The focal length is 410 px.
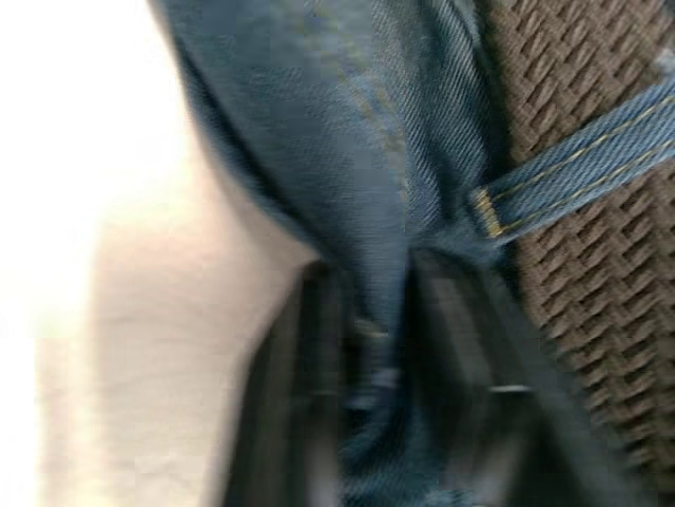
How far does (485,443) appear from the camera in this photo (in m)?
0.060

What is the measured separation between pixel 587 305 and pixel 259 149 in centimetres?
7.8

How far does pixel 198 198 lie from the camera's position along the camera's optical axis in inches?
3.86

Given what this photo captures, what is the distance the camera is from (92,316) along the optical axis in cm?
9.4

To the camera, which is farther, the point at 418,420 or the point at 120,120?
the point at 120,120

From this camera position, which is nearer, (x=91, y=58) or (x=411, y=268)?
(x=411, y=268)

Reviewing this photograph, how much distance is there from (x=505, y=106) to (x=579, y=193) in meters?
0.026

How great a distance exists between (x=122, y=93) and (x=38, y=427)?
0.079m

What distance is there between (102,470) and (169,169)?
7.0 centimetres

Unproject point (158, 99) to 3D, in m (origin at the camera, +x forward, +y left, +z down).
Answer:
(0.100, 0.043, -0.036)

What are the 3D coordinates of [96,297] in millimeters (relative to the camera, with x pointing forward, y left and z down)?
(94, 55, 11)

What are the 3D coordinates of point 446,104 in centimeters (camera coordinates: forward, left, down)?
(9.7, -2.6, -3.4)

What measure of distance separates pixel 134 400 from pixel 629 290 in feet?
0.356

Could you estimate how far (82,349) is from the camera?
9.3 cm

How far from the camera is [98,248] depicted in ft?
0.313

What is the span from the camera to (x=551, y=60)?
3.53 inches

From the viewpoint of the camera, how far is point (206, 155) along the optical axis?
0.323 ft

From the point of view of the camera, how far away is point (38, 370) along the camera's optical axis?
9.1 centimetres

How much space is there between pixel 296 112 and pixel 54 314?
0.233ft

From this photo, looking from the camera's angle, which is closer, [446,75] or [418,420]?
[418,420]

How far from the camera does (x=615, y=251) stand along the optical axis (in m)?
0.083
